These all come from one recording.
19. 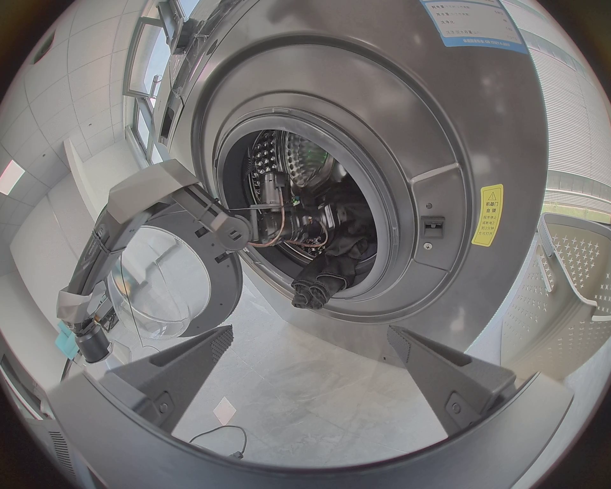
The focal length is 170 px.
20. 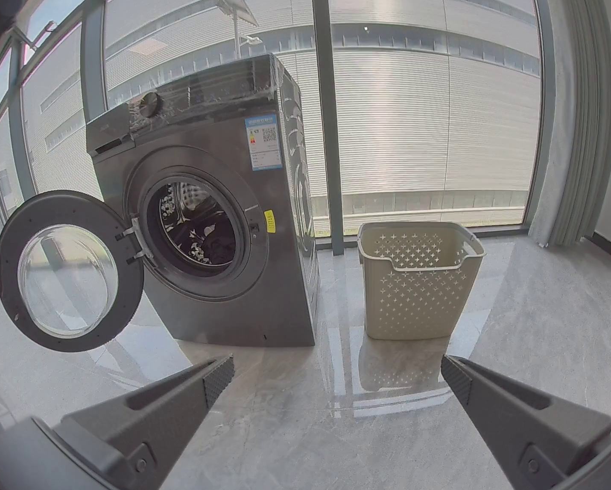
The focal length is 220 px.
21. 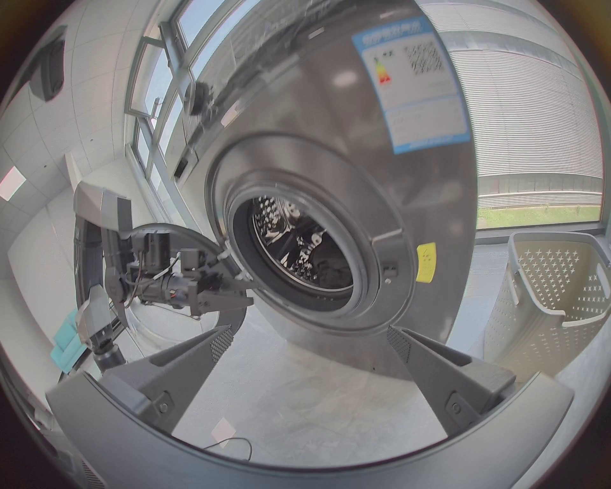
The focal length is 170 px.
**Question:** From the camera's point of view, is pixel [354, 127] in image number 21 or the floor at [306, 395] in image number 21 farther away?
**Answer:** The floor at [306, 395] in image number 21

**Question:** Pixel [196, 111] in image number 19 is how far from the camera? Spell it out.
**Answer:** Eighteen centimetres

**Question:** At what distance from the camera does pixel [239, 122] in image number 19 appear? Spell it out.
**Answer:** Seventeen centimetres

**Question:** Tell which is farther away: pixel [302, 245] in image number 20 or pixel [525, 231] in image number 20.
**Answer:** Pixel [525, 231] in image number 20

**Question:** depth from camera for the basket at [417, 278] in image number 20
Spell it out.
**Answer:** Fifty-six centimetres

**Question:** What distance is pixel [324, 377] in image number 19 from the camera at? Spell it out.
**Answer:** Forty-three centimetres

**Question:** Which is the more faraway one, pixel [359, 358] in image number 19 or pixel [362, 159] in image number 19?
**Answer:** Pixel [359, 358] in image number 19

